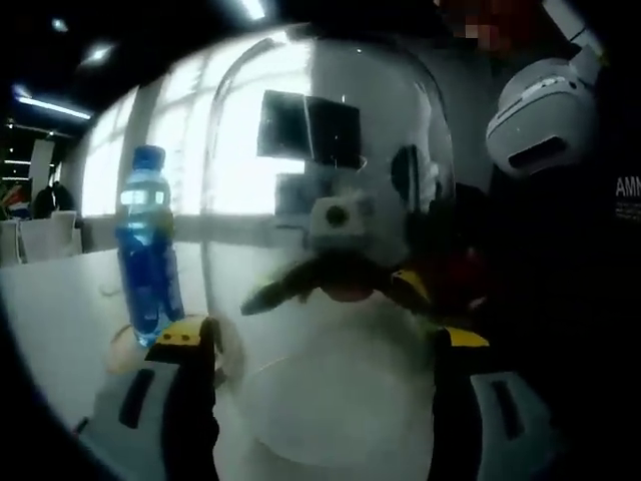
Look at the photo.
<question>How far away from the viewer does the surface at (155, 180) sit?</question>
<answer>Approximately 5.9 inches</answer>
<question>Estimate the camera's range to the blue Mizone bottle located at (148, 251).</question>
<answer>Approximately 5.7 inches</answer>
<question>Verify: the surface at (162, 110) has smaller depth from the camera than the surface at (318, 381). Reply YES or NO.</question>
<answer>NO</answer>
